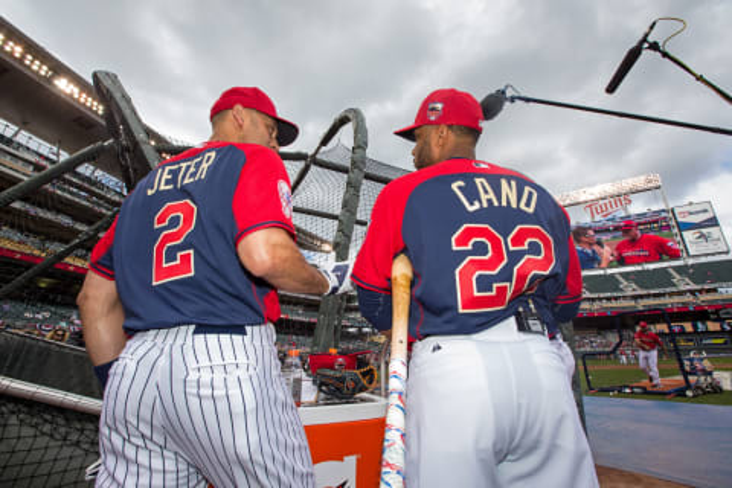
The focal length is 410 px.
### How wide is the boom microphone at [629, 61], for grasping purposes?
Around 54 mm, I'd say.

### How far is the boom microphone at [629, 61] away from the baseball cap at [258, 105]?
roughly 1959 mm

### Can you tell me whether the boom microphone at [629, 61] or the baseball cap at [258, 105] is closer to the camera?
The baseball cap, by the look of it.

